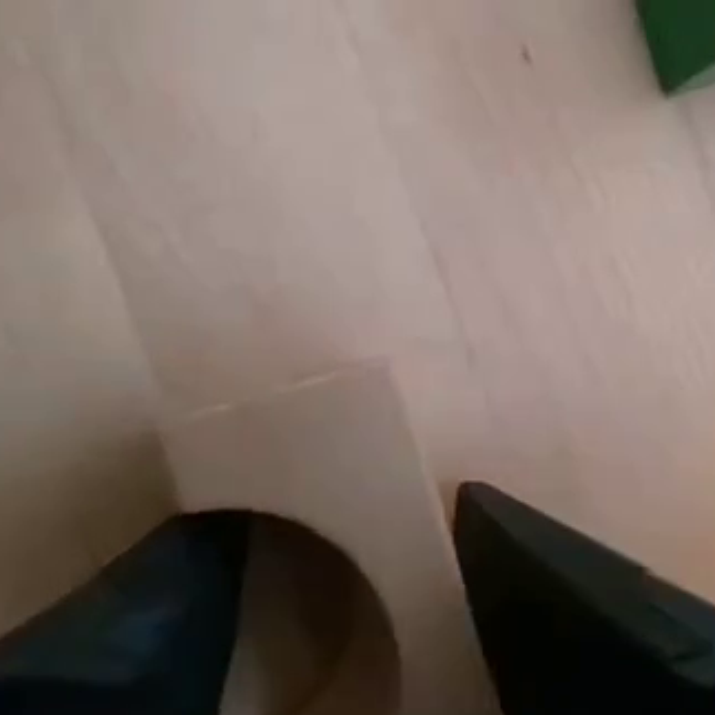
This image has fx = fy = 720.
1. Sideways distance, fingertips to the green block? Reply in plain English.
For the green block: 5.1 cm to the right.
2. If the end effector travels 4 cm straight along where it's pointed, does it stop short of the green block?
no
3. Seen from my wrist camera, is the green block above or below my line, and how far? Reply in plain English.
Roughly 6.8 cm up.
